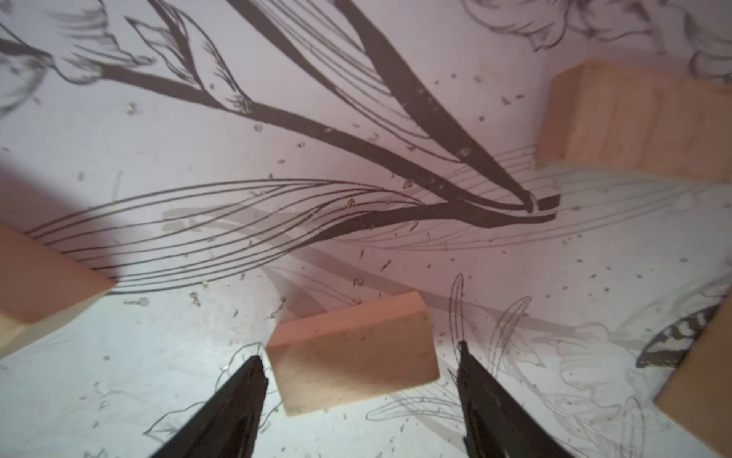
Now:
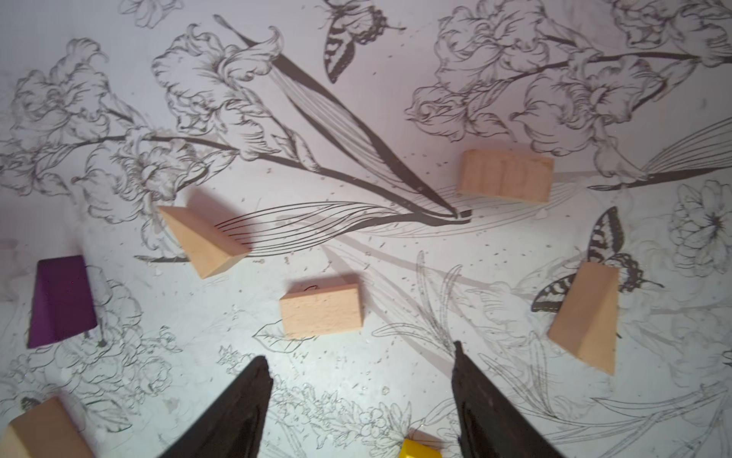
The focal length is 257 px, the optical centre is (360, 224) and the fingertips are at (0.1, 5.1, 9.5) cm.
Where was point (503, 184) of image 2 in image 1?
[650, 143]
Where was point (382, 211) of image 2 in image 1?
[386, 199]
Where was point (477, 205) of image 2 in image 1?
[571, 187]
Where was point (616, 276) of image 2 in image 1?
out of view
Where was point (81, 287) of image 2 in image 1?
out of view
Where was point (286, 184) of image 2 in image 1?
[177, 141]
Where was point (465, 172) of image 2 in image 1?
[576, 115]
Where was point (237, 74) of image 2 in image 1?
out of view
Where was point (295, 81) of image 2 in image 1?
out of view
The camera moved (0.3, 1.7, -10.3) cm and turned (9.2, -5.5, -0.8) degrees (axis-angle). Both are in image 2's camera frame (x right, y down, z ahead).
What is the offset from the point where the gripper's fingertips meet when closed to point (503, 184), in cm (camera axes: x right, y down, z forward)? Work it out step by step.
Same point in image 1: (650, 143)
Lens distortion: small
Corrected for the turn = (650, 143) rotated by (-9.2, 5.5, 0.8) degrees = (701, 184)
Parallax in x = 701 - 503 = 198 px
Pixels from centre = 701 - 360 = 341 px
Depth = (focal length * move right - pixels from centre * move ahead) / parallax = (257 * 0.3 - 341 * (-10.3)) / 198 = (77.1 - (-3512.3)) / 198 = 3589.4 / 198 = 18.1 cm
Right of the camera ~ 10.0 cm
Down from the camera ~ -2.6 cm
Offset = (right, down, depth) - fingertips = (10.0, -2.6, 18.1) - (0.1, 5.1, 9.5) = (9.9, -7.7, 8.6) cm
Would closing now pinch that exact spot? no
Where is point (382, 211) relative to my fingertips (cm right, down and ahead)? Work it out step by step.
Same point in image 1: (386, 199)
Lens distortion: small
Corrected for the turn = (386, 199) rotated by (-9.2, 5.5, 0.8) degrees = (411, 241)
Parallax in y = 241 - 211 = 30 px
Pixels from centre = 241 - 224 = 17 px
Depth = (focal length * move down - pixels from centre * move ahead) / parallax = (257 * 1.7 - 17 * (-10.3)) / 30 = (436.9 - (-175.1)) / 30 = 612 / 30 = 20.4 cm
Right of the camera = (x - centre x) * depth / focal length = (382 - 360) * 20.4 / 257 = 1.7 cm
Down from the camera = (y - centre y) * depth / focal length = (211 - 224) * 20.4 / 257 = -1.0 cm
Offset = (right, down, depth) - fingertips = (1.7, -1.0, 20.4) - (0.1, 5.1, 9.5) = (1.6, -6.1, 10.9) cm
Would closing now pinch that exact spot? no
